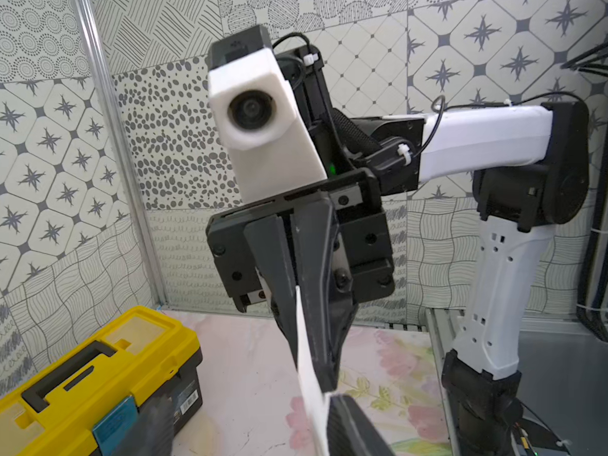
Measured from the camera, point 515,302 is 47.3 cm away.
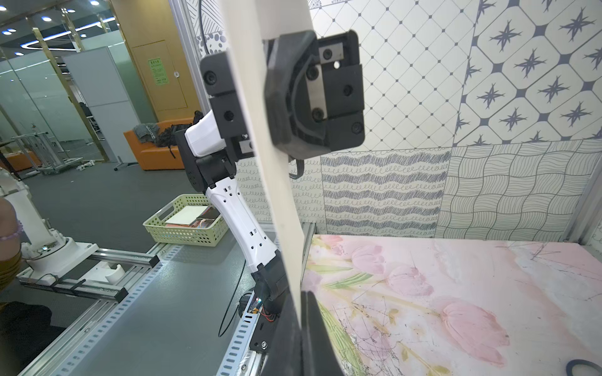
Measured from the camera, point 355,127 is 13.9 cm away.
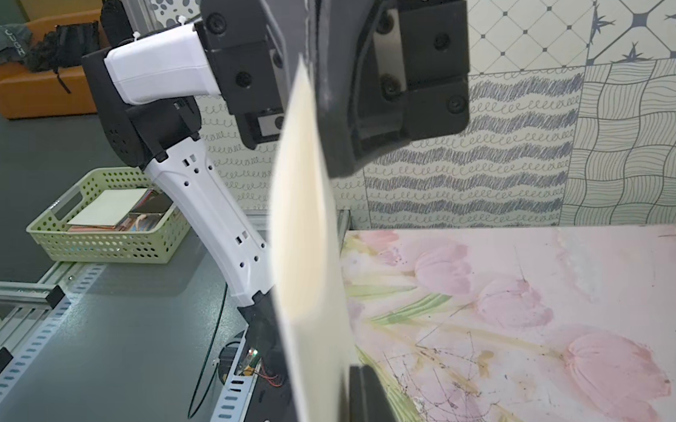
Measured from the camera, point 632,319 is 57.4 cm away.
